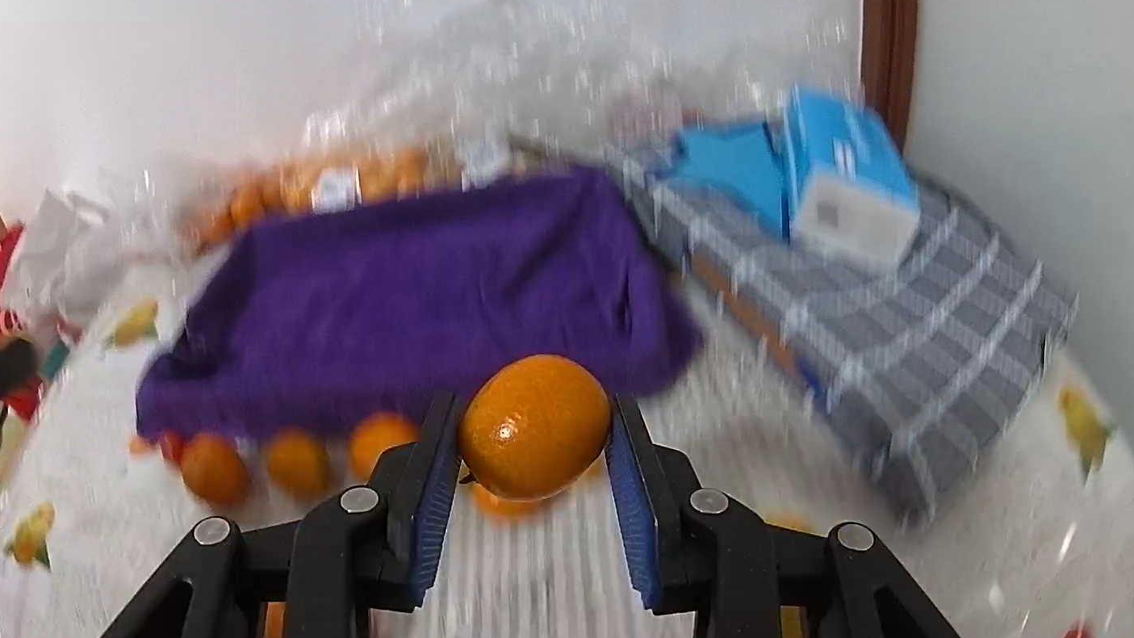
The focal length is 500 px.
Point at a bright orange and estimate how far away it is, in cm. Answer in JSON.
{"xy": [535, 425], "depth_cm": 10.2}
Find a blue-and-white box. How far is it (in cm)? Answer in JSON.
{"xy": [854, 199], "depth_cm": 26.3}
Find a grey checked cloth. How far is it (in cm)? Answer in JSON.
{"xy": [921, 359], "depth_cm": 21.6}
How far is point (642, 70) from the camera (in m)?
0.47
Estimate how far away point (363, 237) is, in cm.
40.6
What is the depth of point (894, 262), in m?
0.28
